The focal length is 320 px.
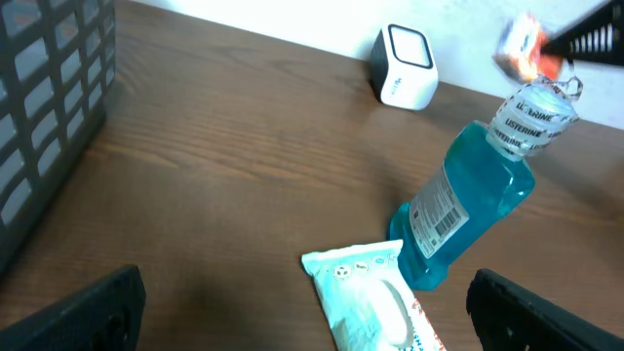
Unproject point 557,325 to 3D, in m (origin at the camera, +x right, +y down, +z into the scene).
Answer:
(0.048, 0.030, 0.062)

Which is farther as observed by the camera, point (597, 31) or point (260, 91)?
point (260, 91)

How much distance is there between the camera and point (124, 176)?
0.262m

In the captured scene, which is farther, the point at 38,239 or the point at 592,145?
the point at 592,145

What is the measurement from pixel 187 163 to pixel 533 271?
368 millimetres

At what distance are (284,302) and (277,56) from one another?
390mm

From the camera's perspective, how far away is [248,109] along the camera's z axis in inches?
14.92

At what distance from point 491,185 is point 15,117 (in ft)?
0.881

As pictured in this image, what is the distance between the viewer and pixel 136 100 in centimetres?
33.1

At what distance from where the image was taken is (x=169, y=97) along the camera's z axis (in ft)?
1.151

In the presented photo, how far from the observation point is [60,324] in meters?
0.061

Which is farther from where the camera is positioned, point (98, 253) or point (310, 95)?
point (310, 95)

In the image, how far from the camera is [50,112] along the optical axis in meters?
0.183

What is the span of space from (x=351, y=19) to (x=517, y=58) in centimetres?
30.4

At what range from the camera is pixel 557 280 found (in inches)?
13.08

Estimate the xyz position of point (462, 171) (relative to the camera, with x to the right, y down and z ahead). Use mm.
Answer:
(104, -4, 223)

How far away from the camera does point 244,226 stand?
0.865 feet
